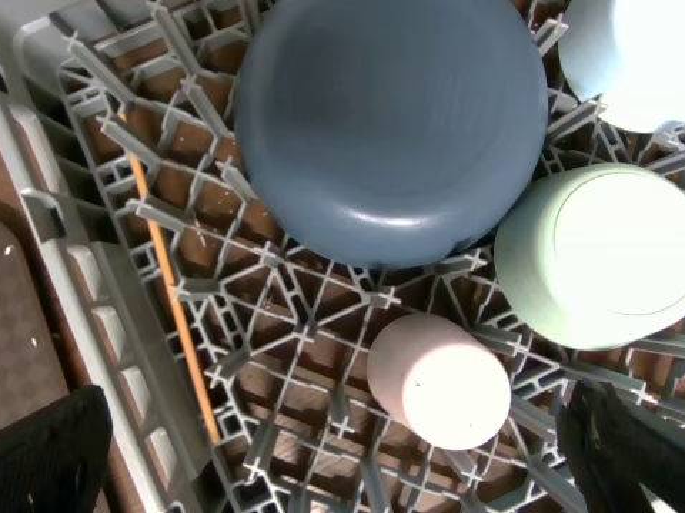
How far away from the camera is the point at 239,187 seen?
11.47 inches

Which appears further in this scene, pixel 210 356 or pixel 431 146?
pixel 210 356

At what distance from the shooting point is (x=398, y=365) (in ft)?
0.845

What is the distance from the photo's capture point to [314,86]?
10.00 inches

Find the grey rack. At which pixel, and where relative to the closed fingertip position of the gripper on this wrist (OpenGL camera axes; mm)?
(90, 185), offset (-180, 86, -235)

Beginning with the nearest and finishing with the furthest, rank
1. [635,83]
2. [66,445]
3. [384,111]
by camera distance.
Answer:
[66,445], [384,111], [635,83]

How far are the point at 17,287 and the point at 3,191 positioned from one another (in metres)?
0.075

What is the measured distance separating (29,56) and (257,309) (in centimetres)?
23.4

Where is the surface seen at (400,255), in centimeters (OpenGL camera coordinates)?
(3.4, 0.0, -27.5)

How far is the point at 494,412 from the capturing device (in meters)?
0.241

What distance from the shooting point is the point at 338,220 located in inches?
10.24

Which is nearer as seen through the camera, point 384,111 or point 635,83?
point 384,111

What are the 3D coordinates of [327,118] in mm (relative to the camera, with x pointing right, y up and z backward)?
(-8, 75, -253)

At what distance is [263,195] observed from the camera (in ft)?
0.922

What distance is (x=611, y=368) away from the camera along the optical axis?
350mm

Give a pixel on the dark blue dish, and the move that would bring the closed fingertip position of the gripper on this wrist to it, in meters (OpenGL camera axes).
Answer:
(390, 121), offset (0.029, 0.108, -0.158)

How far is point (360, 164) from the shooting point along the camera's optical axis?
0.253m

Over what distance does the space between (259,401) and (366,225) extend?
0.165 m

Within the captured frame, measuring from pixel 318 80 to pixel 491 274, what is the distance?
7.21 inches
